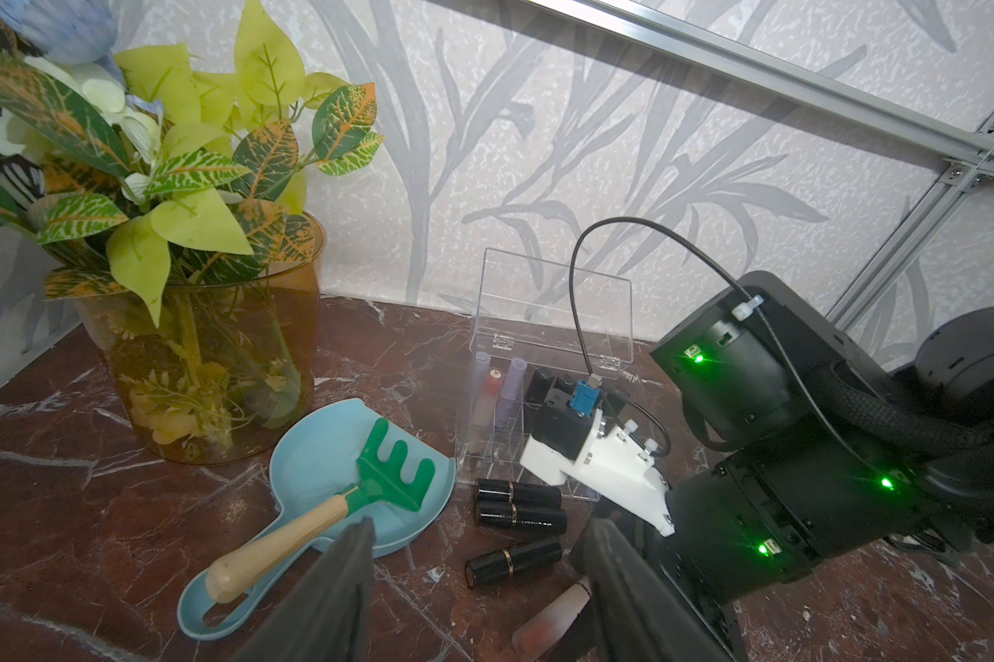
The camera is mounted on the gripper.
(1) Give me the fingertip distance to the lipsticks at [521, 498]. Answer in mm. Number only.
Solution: 255
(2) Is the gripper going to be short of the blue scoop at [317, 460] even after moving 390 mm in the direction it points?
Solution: Nope
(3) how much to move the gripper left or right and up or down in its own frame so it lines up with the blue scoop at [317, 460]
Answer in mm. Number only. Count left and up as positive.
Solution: 142, -157
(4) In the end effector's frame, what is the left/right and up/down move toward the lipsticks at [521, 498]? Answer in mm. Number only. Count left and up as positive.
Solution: -39, -187
